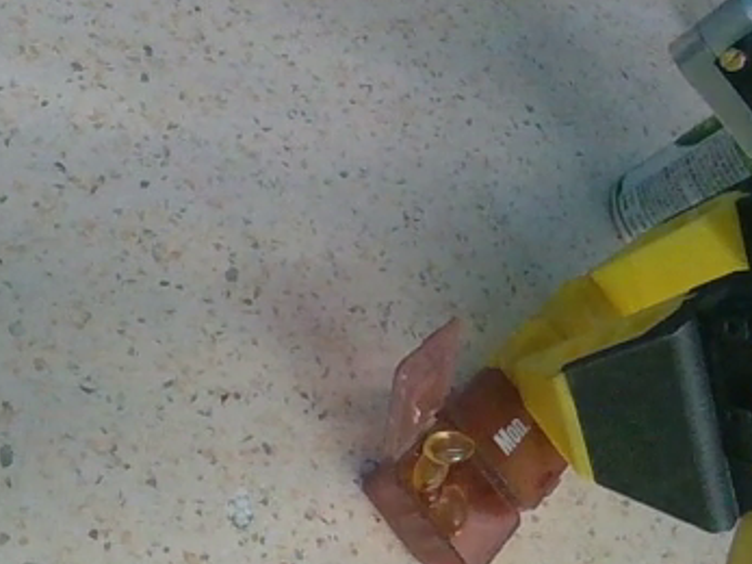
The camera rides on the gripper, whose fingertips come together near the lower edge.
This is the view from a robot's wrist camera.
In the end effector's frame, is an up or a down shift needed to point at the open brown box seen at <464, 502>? down
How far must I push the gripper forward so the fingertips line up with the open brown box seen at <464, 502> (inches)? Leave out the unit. 5
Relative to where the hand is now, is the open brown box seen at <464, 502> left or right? right
